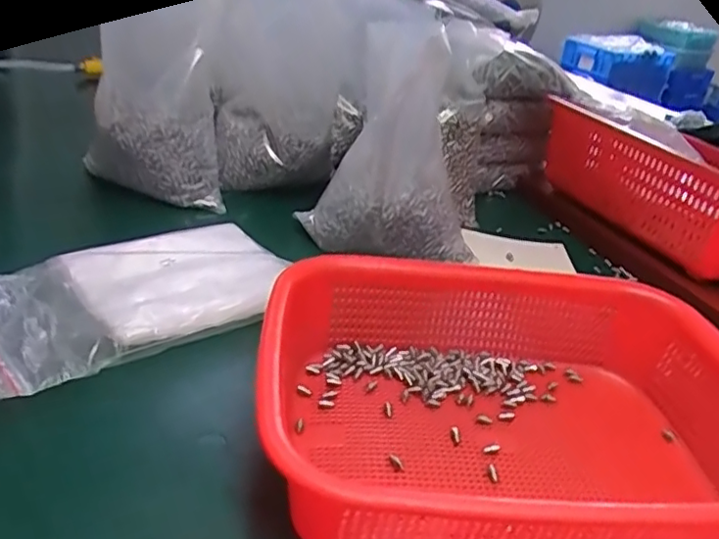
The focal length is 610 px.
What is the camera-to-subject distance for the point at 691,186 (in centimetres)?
59.8

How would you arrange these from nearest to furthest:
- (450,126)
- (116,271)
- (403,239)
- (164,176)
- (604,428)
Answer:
(604,428) → (116,271) → (403,239) → (450,126) → (164,176)

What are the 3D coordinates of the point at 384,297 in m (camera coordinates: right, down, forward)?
(0.017, 0.019, 0.418)

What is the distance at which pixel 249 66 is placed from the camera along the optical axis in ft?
2.094

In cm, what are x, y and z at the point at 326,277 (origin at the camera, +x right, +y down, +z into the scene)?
(-2.2, 0.5, 40.0)

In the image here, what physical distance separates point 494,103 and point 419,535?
0.494 m

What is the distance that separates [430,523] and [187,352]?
8.95 inches

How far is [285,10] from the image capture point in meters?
0.627

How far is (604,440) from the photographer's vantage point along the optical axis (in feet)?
1.278

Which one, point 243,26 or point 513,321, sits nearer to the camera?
point 513,321

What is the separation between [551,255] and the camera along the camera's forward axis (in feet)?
2.040

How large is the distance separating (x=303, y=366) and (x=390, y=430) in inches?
3.08

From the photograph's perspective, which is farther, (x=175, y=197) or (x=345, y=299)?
(x=175, y=197)

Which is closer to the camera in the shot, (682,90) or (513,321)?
(513,321)

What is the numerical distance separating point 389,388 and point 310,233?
0.221m

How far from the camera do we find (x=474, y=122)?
602 millimetres

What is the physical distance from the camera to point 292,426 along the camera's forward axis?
1.185 ft

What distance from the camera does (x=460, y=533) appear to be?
0.272m

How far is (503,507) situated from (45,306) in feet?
1.171

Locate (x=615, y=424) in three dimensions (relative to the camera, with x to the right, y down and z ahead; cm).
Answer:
(16.8, 10.2, 40.1)

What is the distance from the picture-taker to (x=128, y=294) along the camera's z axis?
0.435m

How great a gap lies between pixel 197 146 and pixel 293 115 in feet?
0.324

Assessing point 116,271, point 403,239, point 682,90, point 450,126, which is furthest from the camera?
point 682,90
